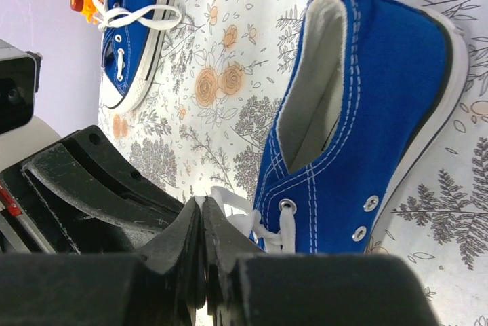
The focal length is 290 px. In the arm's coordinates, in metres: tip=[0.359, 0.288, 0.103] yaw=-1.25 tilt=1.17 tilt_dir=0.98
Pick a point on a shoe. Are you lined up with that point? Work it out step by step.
Shoe: pixel (371, 100)
Spot straight below the gripper: (260, 194)
Error right in the image ≈ 0.065 m
Error up in the image ≈ 0.046 m
Image right, in the arm's axes = (cos(yaw), sin(yaw)) = (cos(-1.25), sin(-1.25)) = (0.315, -0.949)
Image up, in the arm's axes = (-sin(yaw), cos(yaw)) = (0.949, 0.315)
Move = error right * image right + error up * image up = 0.065 * (0.315, -0.949) + 0.046 * (0.949, 0.315) = (0.064, -0.047) m
New position = tip + move = (0.359, 0.288) + (0.064, -0.047) = (0.423, 0.241) m
Length of the move = sqrt(0.064^2 + (-0.047)^2) = 0.079 m
Lined up (within 0.02 m)? 0.079 >= 0.02, so no
